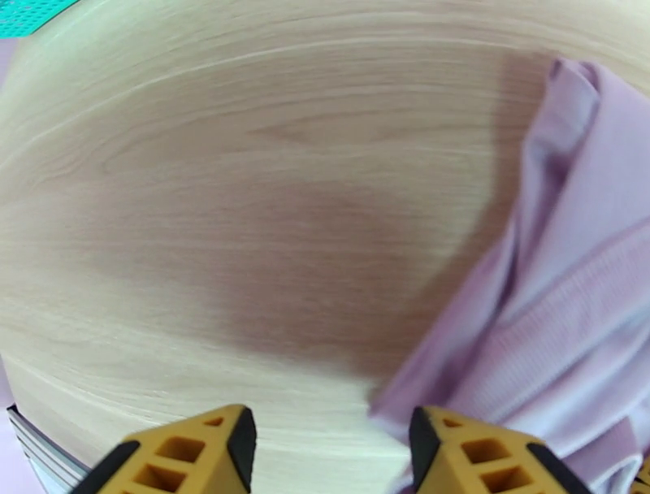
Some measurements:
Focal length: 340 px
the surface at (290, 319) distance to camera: 13.4cm
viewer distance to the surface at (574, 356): 8.7cm
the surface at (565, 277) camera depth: 9.0cm
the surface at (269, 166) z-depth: 13.0cm
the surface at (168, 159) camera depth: 13.8cm
